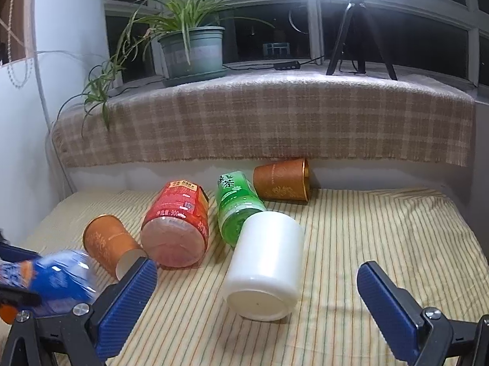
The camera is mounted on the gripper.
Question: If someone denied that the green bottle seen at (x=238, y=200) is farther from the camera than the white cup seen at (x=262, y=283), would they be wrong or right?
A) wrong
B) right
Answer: A

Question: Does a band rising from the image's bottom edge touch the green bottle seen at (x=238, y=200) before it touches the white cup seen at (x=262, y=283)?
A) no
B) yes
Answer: A

